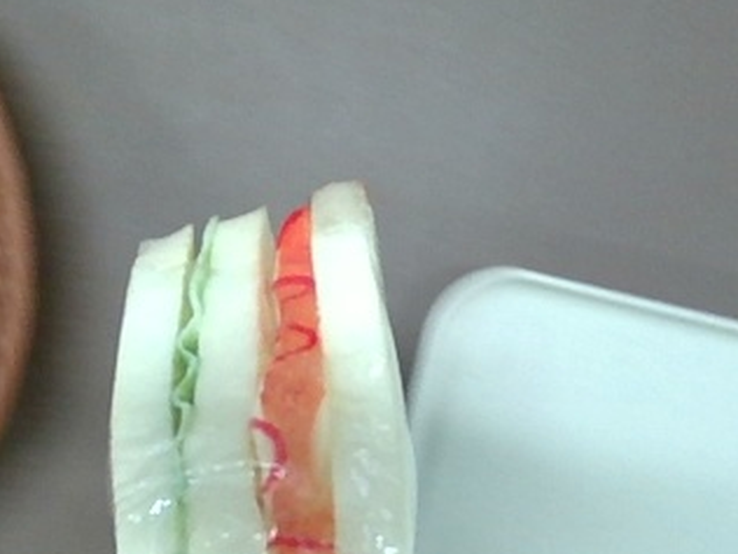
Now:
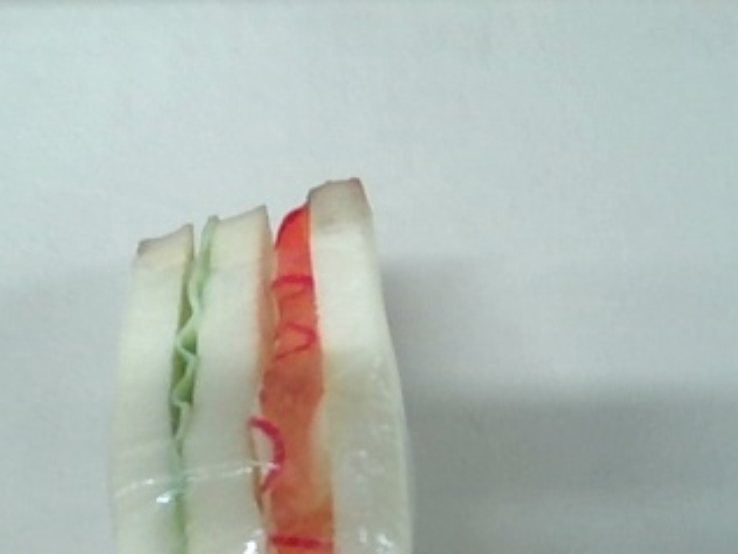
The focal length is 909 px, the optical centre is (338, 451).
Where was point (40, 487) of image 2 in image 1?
out of view
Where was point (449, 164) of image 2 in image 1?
out of view
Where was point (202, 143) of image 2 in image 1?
out of view
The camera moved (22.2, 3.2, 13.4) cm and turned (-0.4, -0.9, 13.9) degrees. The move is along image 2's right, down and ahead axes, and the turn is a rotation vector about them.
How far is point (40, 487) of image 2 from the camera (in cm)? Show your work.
Same point in image 1: out of view, so can't triangulate
Depth by eye ≈ 27.3 cm
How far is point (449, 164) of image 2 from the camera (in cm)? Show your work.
Same point in image 1: out of view, so can't triangulate
Depth by eye ≈ 25.1 cm
